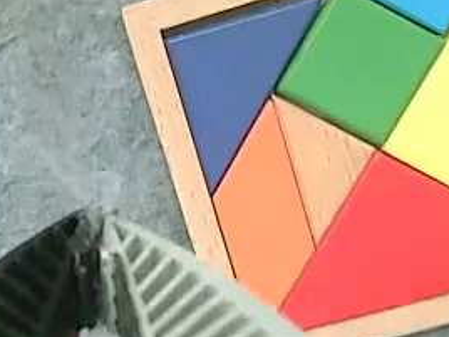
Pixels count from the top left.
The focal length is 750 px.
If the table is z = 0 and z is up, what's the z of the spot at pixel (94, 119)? 0.000 m
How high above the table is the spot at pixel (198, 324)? 0.135 m
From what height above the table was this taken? 0.230 m
